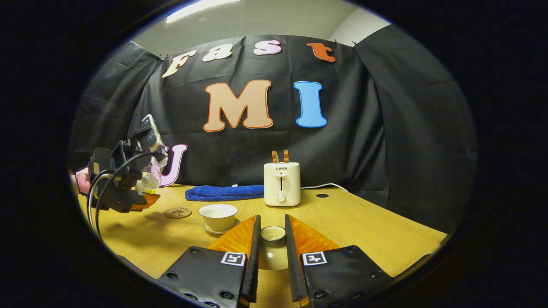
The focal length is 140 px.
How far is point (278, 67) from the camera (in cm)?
70.5
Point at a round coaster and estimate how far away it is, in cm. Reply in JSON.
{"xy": [177, 212], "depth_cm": 32.5}
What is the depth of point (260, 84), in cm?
69.4
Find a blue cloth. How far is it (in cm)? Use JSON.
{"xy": [206, 193], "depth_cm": 51.4}
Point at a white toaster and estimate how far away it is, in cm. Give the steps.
Position in the image: (282, 172)
Edges: (263, 184), (300, 183)
Size in the image = √((300 − 263)² + (184 − 183)²) = 37 px
Actual size ≈ 12.7 cm
Depth = focal length × actual size ÷ size in the image = 140 × 12.7 ÷ 37 = 48.1 cm
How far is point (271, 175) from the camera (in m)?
0.46
